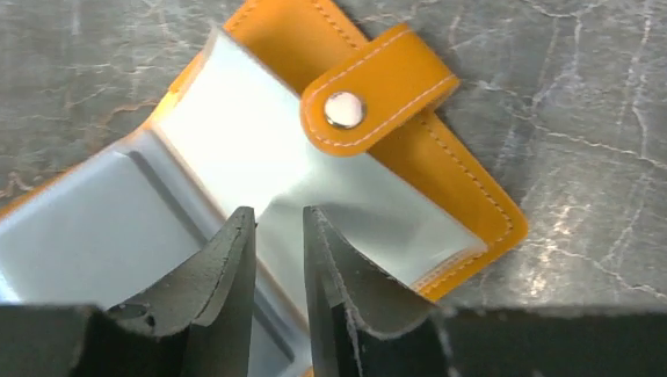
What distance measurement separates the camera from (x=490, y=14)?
13.7 centimetres

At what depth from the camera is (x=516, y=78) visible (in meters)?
0.138

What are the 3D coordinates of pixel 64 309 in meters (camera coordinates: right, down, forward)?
(-0.019, 0.008, 0.033)

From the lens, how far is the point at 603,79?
13.2cm

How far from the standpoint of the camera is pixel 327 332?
0.080m

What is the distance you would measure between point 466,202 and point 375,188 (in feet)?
0.082

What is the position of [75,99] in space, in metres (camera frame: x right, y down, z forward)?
(-0.097, -0.034, 0.179)

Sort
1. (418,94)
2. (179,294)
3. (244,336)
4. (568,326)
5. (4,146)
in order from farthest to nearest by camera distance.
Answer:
(4,146)
(418,94)
(244,336)
(179,294)
(568,326)

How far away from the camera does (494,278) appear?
14.6cm

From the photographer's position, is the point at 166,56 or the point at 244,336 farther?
the point at 166,56

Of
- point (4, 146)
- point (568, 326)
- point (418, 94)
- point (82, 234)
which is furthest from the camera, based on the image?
point (4, 146)

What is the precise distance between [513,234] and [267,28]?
0.305 ft

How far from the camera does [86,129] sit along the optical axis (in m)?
0.179

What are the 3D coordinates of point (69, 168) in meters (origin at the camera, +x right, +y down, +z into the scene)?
(-0.102, -0.007, 0.183)

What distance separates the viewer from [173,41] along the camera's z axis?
0.165 meters

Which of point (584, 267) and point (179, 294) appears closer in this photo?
point (179, 294)

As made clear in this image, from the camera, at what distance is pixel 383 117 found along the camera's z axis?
125 mm

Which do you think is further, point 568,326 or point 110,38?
point 110,38

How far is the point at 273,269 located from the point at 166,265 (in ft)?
0.108

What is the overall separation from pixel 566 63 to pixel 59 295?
0.154m

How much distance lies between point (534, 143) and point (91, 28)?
0.506 ft

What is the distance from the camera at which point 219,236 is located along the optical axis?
115 mm

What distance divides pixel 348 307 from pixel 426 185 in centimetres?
7.3
